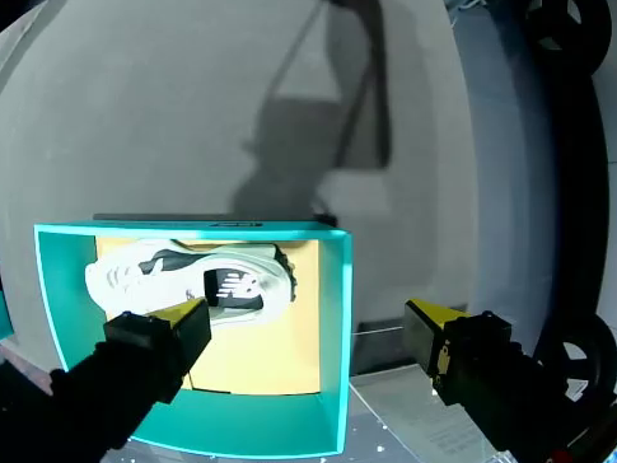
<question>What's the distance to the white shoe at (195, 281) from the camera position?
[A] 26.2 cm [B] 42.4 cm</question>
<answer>A</answer>
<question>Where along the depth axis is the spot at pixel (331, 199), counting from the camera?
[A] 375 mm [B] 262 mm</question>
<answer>A</answer>
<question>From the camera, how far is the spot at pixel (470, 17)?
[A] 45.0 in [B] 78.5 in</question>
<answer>A</answer>
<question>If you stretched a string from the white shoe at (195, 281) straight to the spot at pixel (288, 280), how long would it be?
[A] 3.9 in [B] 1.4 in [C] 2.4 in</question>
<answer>A</answer>
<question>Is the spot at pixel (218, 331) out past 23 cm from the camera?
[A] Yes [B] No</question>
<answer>A</answer>
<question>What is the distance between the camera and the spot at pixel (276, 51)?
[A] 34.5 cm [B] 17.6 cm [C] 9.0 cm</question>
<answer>A</answer>
